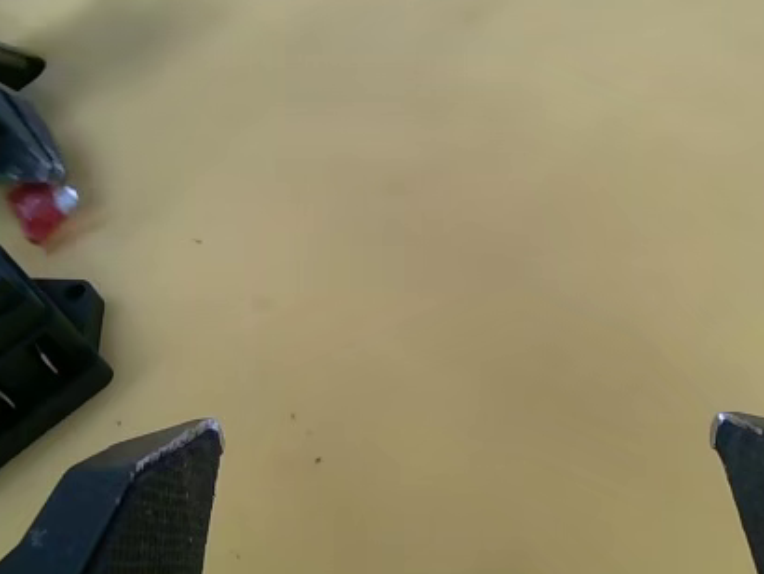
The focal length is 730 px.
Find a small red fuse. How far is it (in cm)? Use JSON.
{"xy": [40, 211], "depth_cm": 21.1}
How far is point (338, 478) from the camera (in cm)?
15.7
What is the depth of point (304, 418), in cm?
17.0
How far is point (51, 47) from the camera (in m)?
0.281
